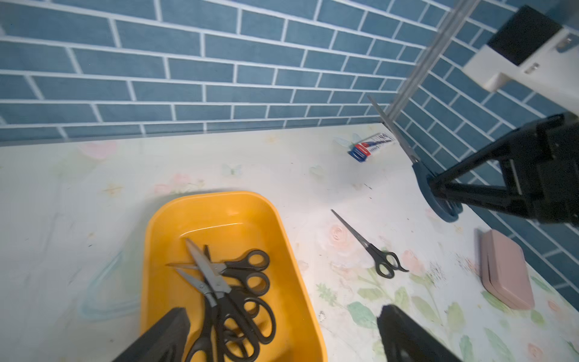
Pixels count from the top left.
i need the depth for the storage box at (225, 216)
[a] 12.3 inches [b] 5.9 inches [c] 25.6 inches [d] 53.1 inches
a
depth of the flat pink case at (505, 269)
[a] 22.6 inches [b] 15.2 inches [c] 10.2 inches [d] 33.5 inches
b
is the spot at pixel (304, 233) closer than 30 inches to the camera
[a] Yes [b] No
a
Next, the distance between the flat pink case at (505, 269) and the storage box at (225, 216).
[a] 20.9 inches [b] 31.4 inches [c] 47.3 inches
a
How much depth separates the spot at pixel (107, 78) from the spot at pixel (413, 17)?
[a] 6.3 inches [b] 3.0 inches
a
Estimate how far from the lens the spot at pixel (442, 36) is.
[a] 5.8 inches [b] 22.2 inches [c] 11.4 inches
b
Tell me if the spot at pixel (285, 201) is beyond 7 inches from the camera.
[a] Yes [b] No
a
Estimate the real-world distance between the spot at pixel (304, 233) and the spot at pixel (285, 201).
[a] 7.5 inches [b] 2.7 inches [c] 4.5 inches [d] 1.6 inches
b
